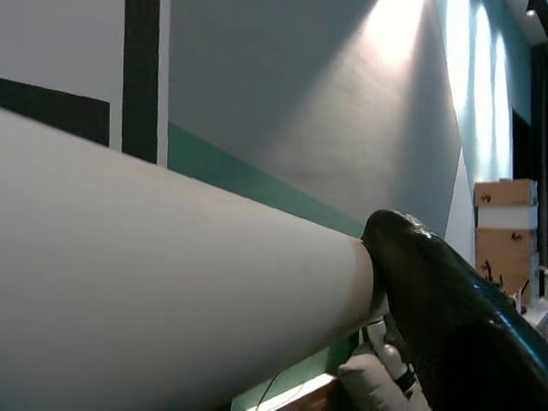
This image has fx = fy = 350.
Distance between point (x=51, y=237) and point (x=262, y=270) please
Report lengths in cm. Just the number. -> 3.3
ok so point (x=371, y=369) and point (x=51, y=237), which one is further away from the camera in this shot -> point (x=371, y=369)
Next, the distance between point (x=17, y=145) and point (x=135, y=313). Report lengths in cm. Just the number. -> 3.8
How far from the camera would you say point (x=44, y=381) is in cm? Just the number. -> 5.2
